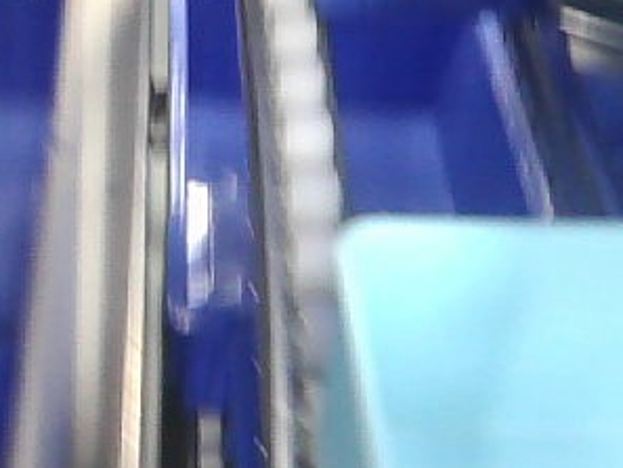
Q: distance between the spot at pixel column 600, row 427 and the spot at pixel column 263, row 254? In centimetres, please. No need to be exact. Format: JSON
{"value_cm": 14}
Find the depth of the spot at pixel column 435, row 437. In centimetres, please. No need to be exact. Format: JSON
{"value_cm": 35}
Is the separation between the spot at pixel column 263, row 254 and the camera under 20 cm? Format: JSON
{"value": false}
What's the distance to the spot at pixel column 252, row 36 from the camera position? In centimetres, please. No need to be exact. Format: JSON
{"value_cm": 51}
